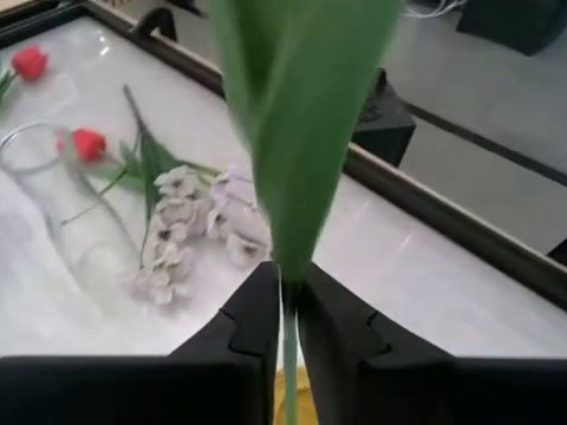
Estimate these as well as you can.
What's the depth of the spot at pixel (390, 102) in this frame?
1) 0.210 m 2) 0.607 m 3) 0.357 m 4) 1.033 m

4

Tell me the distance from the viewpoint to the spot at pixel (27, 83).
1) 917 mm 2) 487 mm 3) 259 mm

2

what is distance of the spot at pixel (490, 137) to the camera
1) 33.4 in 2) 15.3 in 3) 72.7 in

3

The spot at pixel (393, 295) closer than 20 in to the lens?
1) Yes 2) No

1

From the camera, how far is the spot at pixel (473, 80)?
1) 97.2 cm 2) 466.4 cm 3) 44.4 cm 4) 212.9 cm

4

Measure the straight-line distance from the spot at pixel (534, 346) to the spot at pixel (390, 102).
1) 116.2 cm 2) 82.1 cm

2

